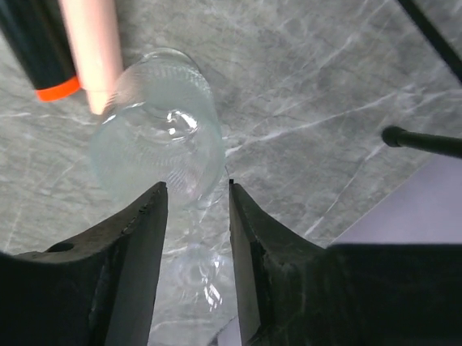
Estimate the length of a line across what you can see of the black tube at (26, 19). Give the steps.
Actual size ≈ 3.1 cm
Endpoints: (2, 33), (45, 8)
Size in pixels = sqrt((45 - 2)^2 + (33 - 8)^2) = 50 px
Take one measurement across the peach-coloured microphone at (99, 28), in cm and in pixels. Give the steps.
Actual size ≈ 3.2 cm
Endpoints: (68, 37), (117, 24)
Size in pixels = sqrt((117 - 68)^2 + (37 - 24)^2) = 51 px
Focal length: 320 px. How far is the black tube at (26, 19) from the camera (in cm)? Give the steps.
Distance = focal length * actual size / size in pixels = 320 * 3.1 / 50 = 19.8 cm
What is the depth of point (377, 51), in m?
0.26
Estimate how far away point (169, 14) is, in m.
0.23
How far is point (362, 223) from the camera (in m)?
0.36
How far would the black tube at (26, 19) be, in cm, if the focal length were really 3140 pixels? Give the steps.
Distance = focal length * actual size / size in pixels = 3140 * 3.1 / 50 = 194.7 cm
